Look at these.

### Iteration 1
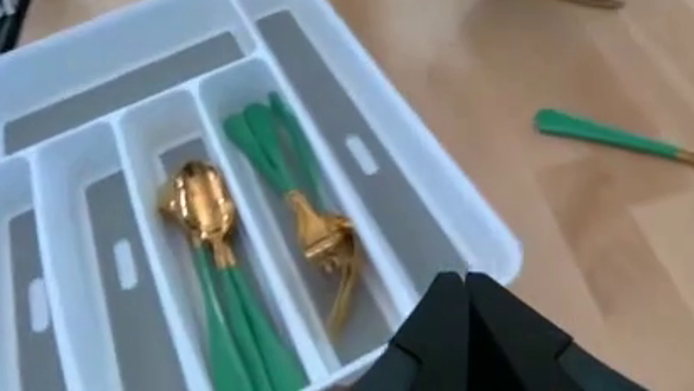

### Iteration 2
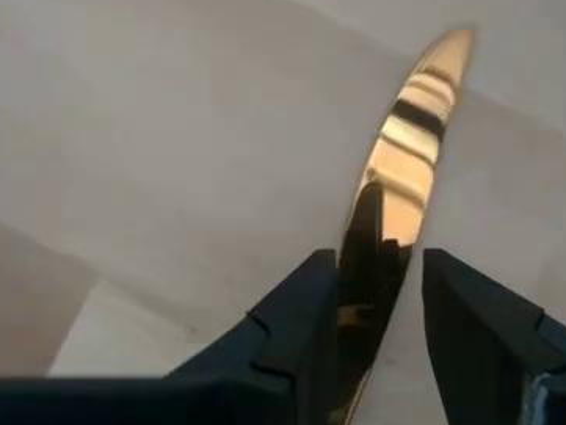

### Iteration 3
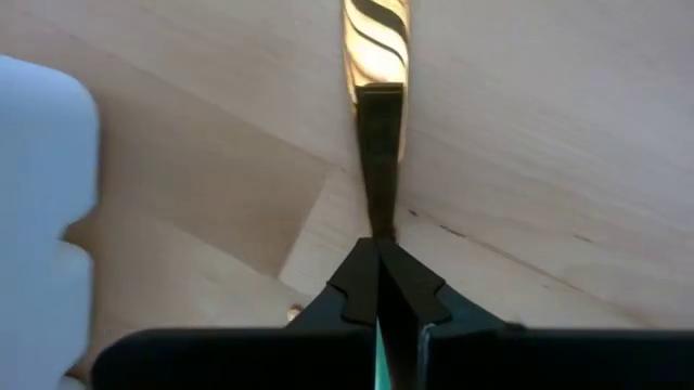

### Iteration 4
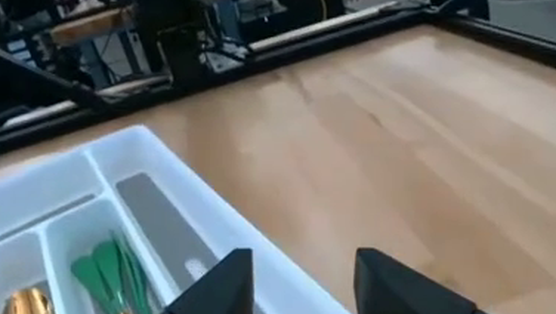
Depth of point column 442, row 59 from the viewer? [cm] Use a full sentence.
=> In camera coordinates, point column 442, row 59 has a depth of 63.1 centimeters.
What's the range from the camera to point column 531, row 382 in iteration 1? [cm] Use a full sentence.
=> In camera coordinates, point column 531, row 382 in iteration 1 has a depth of 6.4 centimeters.
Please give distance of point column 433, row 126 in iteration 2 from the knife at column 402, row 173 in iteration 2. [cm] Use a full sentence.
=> Point column 433, row 126 in iteration 2 and the knife at column 402, row 173 in iteration 2 are 1.6 centimeters apart.
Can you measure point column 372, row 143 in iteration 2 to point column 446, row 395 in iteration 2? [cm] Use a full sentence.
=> Between point column 372, row 143 in iteration 2 and point column 446, row 395 in iteration 2, the distance is 7.5 centimeters.
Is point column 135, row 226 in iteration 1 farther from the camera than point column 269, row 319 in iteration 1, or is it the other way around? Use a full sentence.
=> Given point column 135, row 226 in iteration 1 and point column 269, row 319 in iteration 1, the farther one from the lens is point column 135, row 226 in iteration 1.
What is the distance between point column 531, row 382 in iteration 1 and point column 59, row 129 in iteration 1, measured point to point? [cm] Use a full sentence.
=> The Euclidean distance from point column 531, row 382 in iteration 1 to point column 59, row 129 in iteration 1 measures 50.6 centimeters.
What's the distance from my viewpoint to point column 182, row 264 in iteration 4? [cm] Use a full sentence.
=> As far as I can tell, point column 182, row 264 in iteration 4 is 35.3 centimeters from the camera.
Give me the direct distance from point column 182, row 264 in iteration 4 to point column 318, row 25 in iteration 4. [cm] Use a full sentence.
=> As the crow flies, point column 182, row 264 in iteration 4 to point column 318, row 25 in iteration 4 is 59.0 centimeters.
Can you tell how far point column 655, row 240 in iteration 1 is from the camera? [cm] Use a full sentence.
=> The z-distance from the camera to point column 655, row 240 in iteration 1 is 32.0 centimeters.
